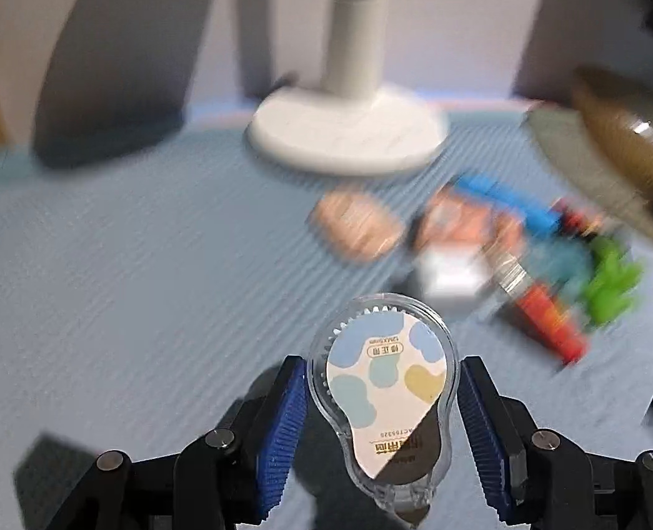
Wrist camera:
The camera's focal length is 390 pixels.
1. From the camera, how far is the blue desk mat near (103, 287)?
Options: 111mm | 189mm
189mm
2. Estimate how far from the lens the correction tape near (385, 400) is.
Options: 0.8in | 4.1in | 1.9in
4.1in
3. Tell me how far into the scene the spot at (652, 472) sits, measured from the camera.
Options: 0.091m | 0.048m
0.048m
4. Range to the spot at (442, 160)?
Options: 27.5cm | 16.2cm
27.5cm
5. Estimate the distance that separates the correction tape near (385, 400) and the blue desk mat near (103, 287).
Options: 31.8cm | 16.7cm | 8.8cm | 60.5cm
16.7cm
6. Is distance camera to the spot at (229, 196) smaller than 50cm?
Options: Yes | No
Yes
